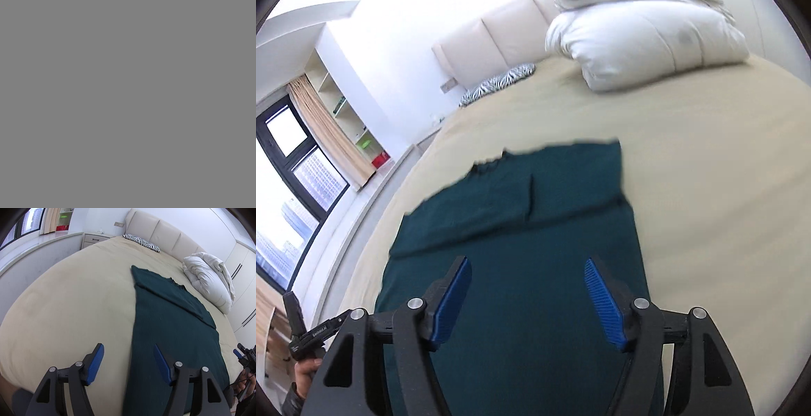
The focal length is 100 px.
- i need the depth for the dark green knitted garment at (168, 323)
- 8.9 in
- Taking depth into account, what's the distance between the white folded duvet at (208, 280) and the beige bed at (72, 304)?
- 33.4 in
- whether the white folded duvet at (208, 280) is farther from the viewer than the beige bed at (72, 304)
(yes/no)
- yes
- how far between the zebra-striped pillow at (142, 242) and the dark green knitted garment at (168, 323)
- 53.5 in
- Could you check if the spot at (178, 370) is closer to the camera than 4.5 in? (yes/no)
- yes
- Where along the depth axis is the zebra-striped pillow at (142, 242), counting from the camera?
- 41.5 in
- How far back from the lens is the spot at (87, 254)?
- 12.8 in
